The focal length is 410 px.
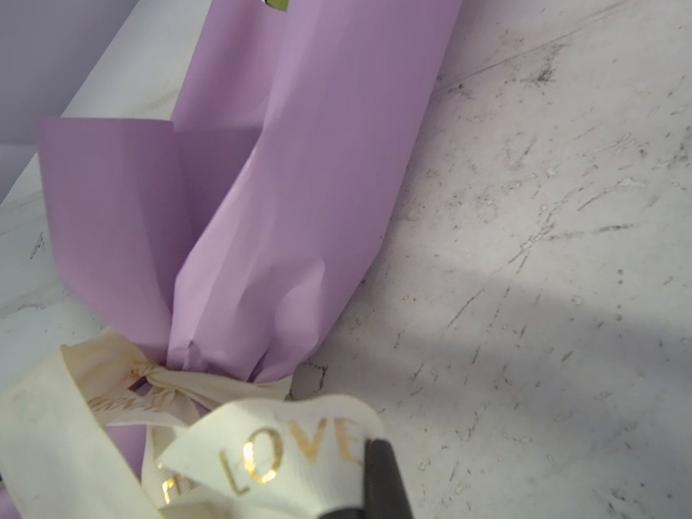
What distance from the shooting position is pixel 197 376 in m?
0.152

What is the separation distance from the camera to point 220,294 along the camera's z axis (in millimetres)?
141

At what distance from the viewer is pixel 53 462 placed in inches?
4.78

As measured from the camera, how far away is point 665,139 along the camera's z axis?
0.163 metres

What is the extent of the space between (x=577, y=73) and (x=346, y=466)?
0.203 meters

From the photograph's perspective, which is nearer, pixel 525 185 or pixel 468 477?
pixel 468 477

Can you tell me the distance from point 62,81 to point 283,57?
0.611 meters

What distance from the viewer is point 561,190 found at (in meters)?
0.177

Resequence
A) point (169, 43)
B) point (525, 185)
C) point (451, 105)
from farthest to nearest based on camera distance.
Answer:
point (169, 43) > point (451, 105) > point (525, 185)

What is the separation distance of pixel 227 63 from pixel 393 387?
0.618 feet

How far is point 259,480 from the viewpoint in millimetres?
86

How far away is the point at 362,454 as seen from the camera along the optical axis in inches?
3.50

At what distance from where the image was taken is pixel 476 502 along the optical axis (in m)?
0.152

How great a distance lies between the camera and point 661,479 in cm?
12.9

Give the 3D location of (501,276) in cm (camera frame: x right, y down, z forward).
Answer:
(6.8, 0.7, 17.7)

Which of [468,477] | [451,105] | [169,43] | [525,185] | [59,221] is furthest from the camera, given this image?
[169,43]

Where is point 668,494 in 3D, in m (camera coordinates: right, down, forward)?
(0.100, 0.068, 0.127)

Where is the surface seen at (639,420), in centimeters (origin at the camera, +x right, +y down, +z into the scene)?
(9.9, 5.0, 13.7)

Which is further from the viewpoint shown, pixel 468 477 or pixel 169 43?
pixel 169 43

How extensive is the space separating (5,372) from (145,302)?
309 mm

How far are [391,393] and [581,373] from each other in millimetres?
76

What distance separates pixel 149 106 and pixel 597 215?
0.425 metres
